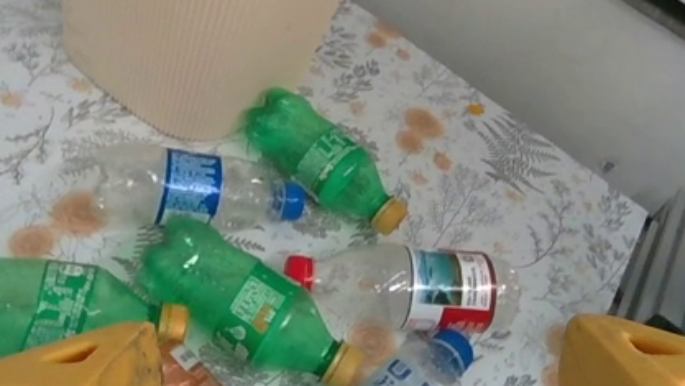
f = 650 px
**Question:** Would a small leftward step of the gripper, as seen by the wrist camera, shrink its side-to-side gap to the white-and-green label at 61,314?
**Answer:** Yes

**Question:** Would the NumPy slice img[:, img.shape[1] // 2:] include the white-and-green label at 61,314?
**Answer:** No

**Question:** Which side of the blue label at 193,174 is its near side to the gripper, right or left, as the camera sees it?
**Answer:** Right

